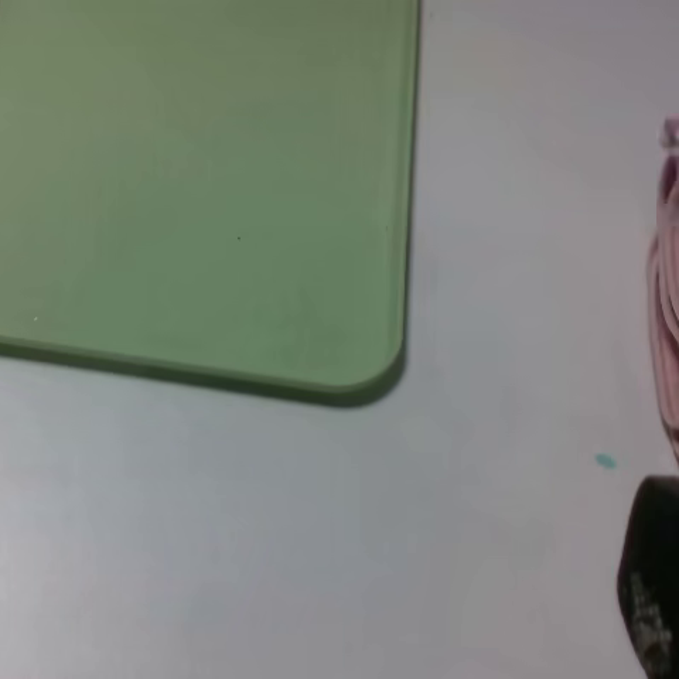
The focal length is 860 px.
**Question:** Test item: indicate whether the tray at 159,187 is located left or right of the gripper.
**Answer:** left

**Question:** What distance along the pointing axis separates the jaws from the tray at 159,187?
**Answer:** 34.0 cm

